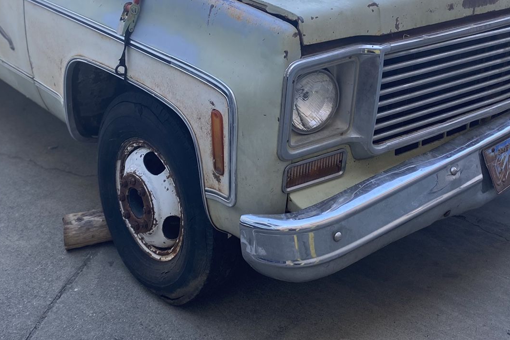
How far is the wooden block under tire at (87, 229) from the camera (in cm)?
329.9
